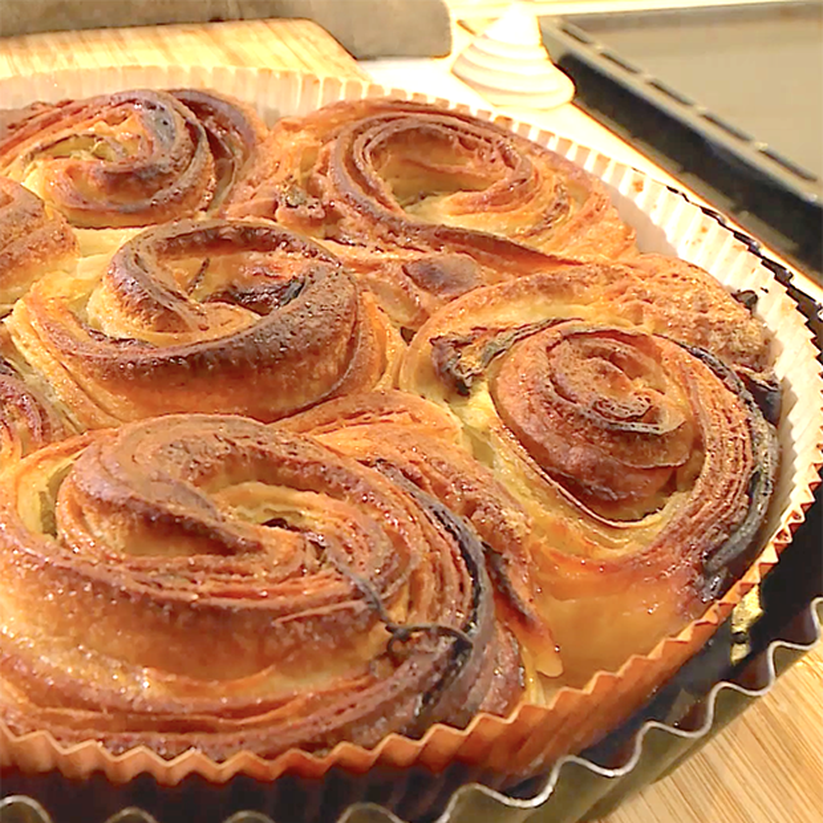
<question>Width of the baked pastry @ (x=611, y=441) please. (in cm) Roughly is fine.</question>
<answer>About 9cm</answer>
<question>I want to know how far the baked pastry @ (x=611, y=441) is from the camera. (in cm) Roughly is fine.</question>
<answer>About 40cm</answer>
